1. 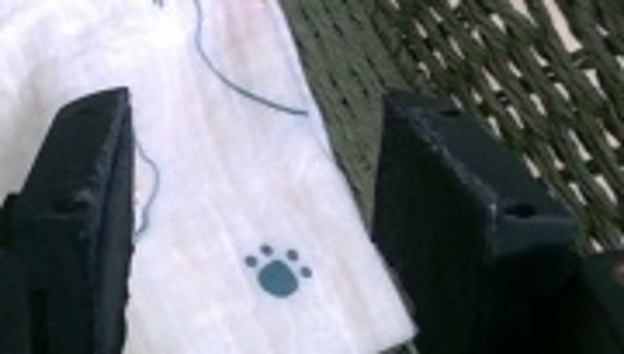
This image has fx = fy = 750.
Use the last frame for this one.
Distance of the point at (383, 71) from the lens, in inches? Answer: 10.2 inches
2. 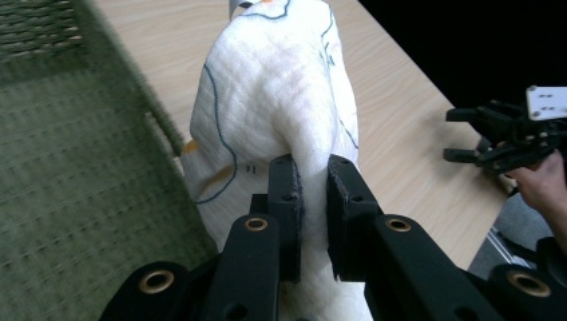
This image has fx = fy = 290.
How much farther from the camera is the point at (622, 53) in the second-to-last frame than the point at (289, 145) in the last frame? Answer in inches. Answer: 3.6 inches
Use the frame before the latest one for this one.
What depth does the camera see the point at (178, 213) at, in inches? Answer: 8.1 inches
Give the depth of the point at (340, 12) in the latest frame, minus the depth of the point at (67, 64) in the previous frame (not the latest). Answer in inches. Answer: 13.7 inches
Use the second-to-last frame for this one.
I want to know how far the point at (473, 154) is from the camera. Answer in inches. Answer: 3.5 inches
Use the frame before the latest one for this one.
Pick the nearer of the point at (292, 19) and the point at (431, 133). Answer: the point at (431, 133)
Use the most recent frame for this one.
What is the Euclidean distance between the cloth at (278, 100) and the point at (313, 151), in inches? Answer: 0.9 inches
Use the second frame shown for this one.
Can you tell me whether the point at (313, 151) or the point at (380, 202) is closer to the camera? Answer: the point at (313, 151)
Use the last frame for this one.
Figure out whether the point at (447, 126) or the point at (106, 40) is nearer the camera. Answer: the point at (106, 40)
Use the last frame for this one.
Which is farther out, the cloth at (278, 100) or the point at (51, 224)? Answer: the point at (51, 224)
